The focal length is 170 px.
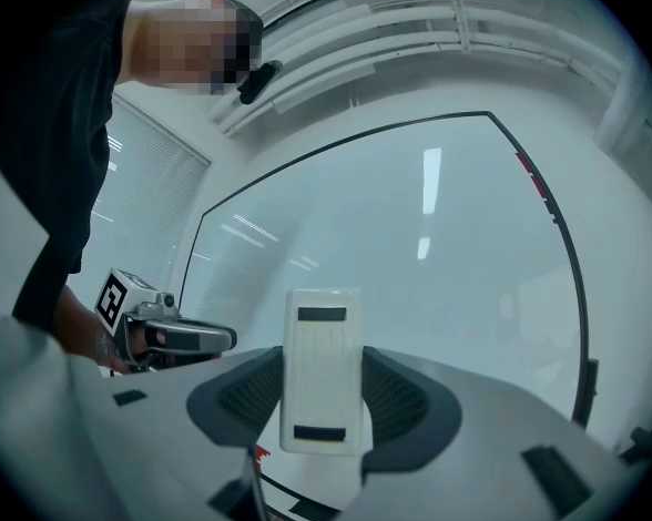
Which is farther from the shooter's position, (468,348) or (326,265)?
(326,265)

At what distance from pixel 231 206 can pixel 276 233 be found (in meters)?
0.36

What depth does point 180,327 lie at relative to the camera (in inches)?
5.61

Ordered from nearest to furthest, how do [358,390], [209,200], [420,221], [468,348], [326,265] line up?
[358,390], [468,348], [420,221], [326,265], [209,200]

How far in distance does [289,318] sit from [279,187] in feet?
1.60

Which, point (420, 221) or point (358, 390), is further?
point (420, 221)

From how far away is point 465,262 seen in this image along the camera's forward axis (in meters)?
0.22

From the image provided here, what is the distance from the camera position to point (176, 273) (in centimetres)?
91.4

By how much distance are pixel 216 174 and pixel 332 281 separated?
154.0cm

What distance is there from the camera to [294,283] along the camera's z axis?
35.0 cm

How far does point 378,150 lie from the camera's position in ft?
1.19

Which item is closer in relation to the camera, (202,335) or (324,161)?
(202,335)

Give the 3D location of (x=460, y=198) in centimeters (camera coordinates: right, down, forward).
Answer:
(24.0, -11.1, 24.6)

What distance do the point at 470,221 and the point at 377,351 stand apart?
282 millimetres

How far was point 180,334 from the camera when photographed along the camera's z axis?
0.457 feet

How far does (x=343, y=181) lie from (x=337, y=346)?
375 mm

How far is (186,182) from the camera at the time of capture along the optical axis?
3.270 ft

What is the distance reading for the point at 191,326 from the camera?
0.506 feet

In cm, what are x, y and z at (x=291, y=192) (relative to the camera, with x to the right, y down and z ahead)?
(-9.9, -19.6, 45.7)

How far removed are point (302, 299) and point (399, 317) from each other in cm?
19.8

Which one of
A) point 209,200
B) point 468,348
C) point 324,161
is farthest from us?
point 209,200

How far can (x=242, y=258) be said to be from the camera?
0.47 m

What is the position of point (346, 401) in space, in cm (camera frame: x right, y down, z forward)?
(1.3, 8.4, 8.2)
